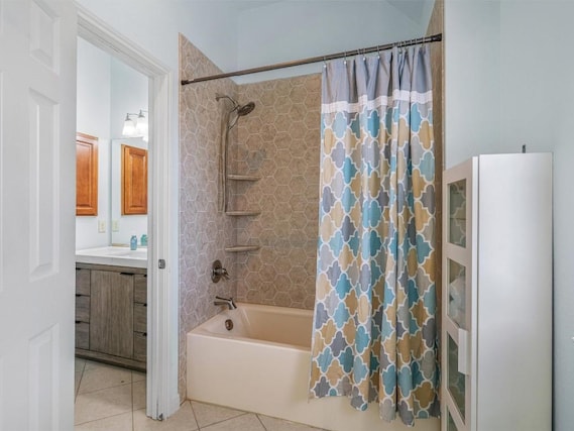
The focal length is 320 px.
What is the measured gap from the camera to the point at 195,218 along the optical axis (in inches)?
88.1

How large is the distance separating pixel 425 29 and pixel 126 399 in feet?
10.8

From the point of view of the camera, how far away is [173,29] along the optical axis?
2019mm

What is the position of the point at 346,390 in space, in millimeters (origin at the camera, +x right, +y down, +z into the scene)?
(331, 978, 1825)

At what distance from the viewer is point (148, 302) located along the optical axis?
6.50 feet

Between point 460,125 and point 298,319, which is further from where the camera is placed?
point 298,319

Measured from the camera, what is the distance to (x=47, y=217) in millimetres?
1045

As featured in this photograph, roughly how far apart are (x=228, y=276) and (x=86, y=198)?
165 cm

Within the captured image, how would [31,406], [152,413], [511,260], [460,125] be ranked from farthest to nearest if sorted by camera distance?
[152,413] → [460,125] → [511,260] → [31,406]

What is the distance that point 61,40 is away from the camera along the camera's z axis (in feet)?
3.64

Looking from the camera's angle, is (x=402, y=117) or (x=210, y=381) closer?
(x=402, y=117)

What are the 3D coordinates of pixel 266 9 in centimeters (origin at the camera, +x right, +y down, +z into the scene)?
(-18, -178, 279)

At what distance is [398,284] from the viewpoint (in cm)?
167

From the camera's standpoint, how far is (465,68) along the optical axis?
1.58 meters

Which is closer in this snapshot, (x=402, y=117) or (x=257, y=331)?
(x=402, y=117)

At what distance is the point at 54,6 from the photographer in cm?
107

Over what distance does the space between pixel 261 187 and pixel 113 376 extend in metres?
1.89

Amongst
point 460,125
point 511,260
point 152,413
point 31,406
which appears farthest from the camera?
point 152,413

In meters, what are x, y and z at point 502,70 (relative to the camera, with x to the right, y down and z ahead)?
(0.99, -0.67, 1.53)

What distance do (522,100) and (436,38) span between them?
0.53 meters

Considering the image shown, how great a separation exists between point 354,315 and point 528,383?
0.81 metres

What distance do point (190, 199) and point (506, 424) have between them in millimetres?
1939

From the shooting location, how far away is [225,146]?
2585mm
